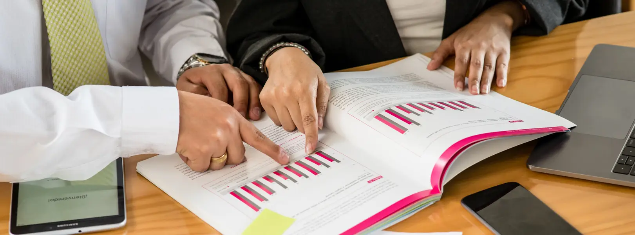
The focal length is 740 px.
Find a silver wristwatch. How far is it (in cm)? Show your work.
Pixel: (200, 62)
Opposite edges: (178, 70), (224, 58)
Size in pixels = sqrt((224 - 178)^2 + (70 - 58)^2) = 48 px
True size ≈ 6.3 cm
Distance = focal length * true size / size in pixels = 740 * 6.3 / 48 = 97.1 cm
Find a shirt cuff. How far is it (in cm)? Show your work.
Pixel: (149, 120)
Opposite edges: (145, 153), (153, 87)
Size in pixels = sqrt((153 - 145)^2 + (153 - 87)^2) = 66 px
True size ≈ 6.6 cm
Distance = focal length * true size / size in pixels = 740 * 6.6 / 66 = 74.0 cm
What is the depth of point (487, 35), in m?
0.956
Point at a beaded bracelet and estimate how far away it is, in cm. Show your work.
Pixel: (276, 49)
Opposite edges: (258, 62), (301, 45)
Size in pixels = sqrt((301 - 258)^2 + (62 - 45)^2) = 46 px
True size ≈ 5.9 cm
Distance = focal length * true size / size in pixels = 740 * 5.9 / 46 = 94.9 cm
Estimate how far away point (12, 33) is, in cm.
82.8
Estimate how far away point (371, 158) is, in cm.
73.9
